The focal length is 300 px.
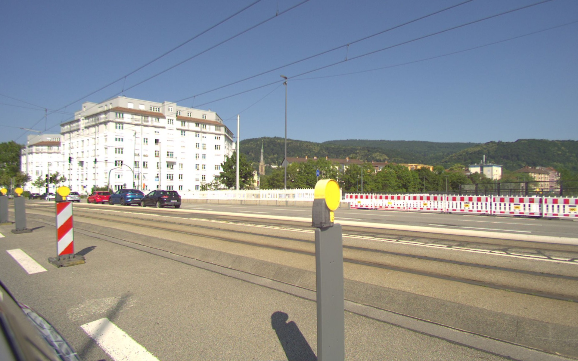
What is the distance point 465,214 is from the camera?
17215 mm

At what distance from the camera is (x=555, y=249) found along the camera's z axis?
6.07 metres

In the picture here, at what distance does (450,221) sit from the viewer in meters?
13.1

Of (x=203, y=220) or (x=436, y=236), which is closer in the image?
(x=436, y=236)

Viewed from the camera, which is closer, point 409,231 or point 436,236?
point 436,236

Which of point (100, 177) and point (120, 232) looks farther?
point (100, 177)

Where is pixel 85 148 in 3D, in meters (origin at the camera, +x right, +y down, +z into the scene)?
(-50.92, -7.78, 76.84)

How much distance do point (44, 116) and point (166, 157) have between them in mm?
57197

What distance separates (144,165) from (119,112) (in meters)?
13.9

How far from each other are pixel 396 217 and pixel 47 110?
2447cm

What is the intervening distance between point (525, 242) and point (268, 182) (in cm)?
6832

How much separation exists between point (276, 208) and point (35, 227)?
52.8ft

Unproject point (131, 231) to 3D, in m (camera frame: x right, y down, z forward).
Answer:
(-4.46, 1.47, 8.74)

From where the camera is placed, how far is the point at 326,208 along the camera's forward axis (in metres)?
22.5

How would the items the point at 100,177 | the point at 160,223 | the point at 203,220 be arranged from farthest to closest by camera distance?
the point at 100,177 → the point at 203,220 → the point at 160,223

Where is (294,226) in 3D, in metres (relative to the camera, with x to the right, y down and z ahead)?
(0.33, 1.51, 9.78)

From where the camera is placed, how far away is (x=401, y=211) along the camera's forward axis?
64.9 ft

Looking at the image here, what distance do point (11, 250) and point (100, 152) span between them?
2949 inches

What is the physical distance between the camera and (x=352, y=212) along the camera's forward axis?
61.7ft

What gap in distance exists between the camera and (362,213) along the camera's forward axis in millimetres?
17884

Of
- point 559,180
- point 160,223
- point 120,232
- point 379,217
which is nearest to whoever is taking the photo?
point 120,232

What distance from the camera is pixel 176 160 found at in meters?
78.2

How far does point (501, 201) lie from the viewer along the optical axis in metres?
15.8
